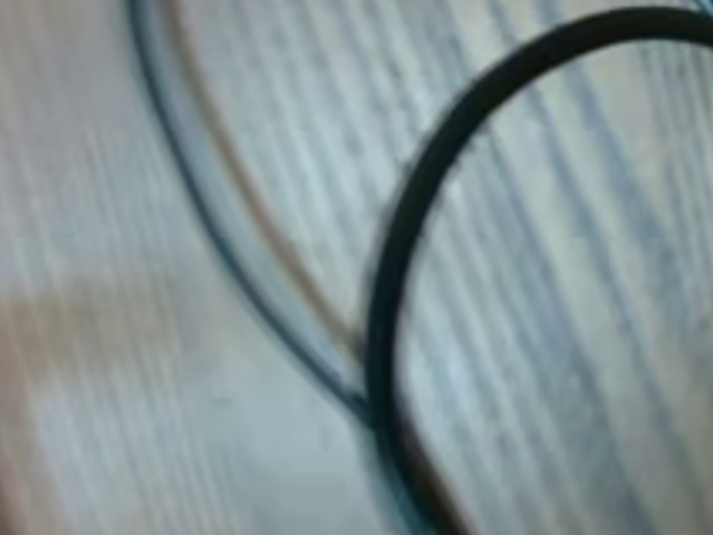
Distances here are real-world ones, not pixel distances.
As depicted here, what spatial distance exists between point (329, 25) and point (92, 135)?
2.80 inches

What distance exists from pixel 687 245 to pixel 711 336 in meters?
0.017

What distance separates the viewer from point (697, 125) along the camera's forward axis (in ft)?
0.616

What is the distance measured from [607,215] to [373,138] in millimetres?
54

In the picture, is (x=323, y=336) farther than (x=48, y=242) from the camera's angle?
No

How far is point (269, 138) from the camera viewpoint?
9.57 inches

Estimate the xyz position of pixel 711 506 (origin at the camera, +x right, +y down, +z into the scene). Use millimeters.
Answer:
(66, 45, 194)

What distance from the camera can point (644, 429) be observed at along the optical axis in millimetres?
200

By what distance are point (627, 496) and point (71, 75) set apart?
6.37 inches

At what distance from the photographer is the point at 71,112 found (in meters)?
0.275

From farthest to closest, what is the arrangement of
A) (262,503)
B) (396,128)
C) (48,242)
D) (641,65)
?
(48,242) > (262,503) > (396,128) > (641,65)

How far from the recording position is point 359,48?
227mm

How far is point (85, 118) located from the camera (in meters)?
0.273

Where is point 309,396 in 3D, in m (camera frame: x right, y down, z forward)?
(-0.009, 0.028, 0.245)

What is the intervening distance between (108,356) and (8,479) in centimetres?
5.3

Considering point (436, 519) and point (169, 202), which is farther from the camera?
point (169, 202)

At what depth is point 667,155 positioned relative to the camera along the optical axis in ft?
0.629

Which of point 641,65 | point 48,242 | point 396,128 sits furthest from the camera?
point 48,242

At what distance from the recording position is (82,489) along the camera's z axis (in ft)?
0.951

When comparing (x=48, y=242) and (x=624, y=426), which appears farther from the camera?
(x=48, y=242)

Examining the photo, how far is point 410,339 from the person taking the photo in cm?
22.9

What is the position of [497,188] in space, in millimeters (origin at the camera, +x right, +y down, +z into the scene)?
(28, -15, 213)

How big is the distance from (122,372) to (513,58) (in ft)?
0.417
